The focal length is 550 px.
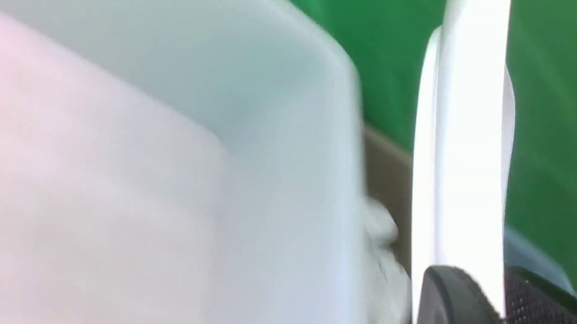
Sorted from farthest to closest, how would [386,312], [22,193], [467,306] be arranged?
1. [386,312]
2. [22,193]
3. [467,306]

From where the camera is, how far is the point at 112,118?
0.464 m

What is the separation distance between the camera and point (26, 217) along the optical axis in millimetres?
382

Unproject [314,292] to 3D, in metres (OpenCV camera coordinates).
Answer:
(0.017, 0.085, 0.361)

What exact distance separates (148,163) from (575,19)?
1.135 ft

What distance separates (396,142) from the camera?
1.868 ft

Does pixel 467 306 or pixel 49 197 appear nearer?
pixel 467 306

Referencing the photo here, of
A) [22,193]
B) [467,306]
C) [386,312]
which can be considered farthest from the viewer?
[386,312]

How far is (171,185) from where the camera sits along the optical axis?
477 millimetres

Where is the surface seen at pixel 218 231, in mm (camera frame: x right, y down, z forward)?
(-61, 60, 477)

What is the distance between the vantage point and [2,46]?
421 mm

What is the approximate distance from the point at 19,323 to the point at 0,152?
0.121 metres

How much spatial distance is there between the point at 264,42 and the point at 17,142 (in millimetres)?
200

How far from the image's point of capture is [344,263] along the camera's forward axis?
0.373 metres

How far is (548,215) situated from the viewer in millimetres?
613

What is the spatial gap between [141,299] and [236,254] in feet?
0.264

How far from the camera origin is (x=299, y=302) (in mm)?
367

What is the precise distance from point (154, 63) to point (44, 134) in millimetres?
105

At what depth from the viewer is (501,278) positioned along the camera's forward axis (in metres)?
0.108

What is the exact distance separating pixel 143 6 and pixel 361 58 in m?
0.189

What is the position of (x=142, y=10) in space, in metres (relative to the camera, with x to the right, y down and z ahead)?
(-0.110, -0.115, 0.415)

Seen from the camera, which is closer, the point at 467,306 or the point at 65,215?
the point at 467,306

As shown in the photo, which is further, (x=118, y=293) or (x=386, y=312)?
(x=386, y=312)
